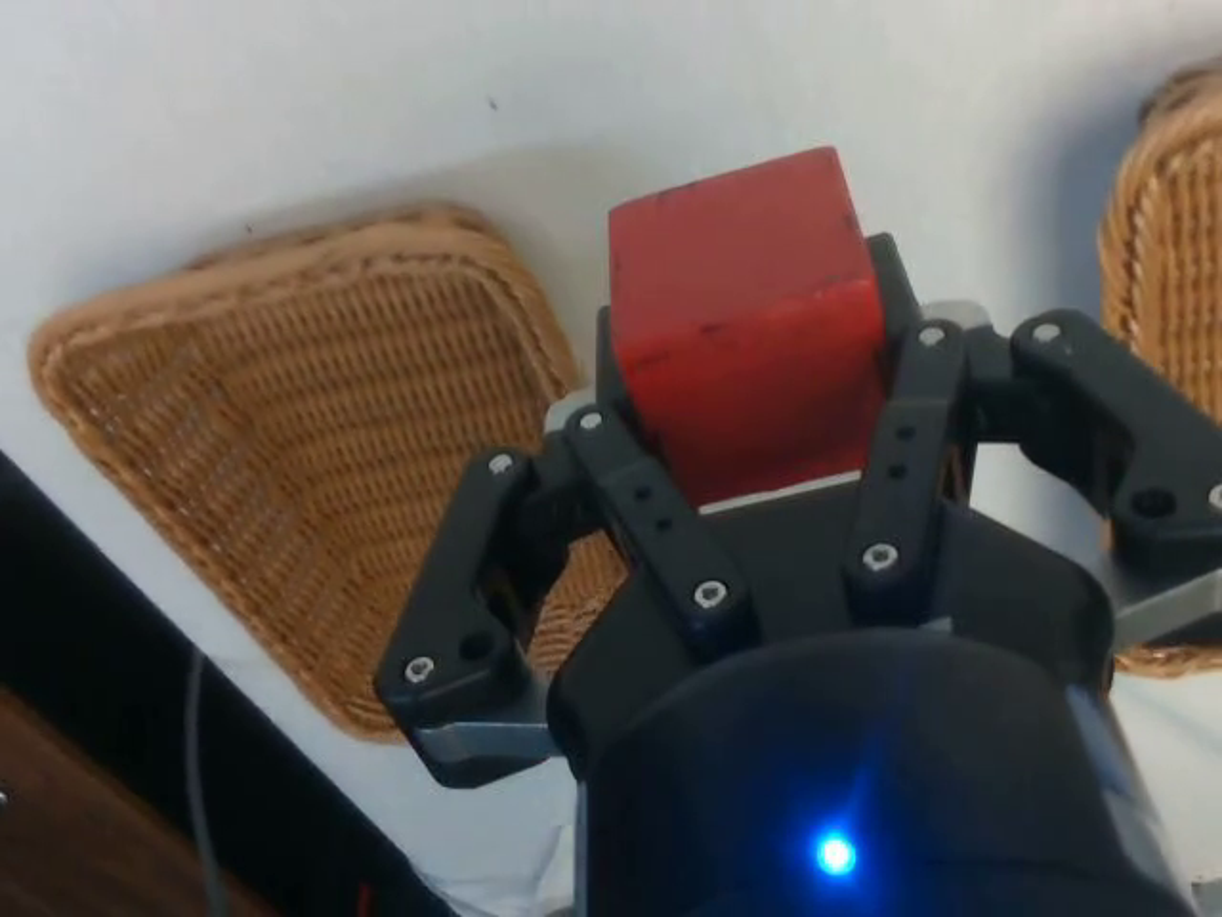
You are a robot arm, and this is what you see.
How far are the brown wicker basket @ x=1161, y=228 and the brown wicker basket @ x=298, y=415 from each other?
35.2 centimeters

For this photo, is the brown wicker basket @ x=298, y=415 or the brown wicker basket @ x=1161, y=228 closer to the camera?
the brown wicker basket @ x=1161, y=228

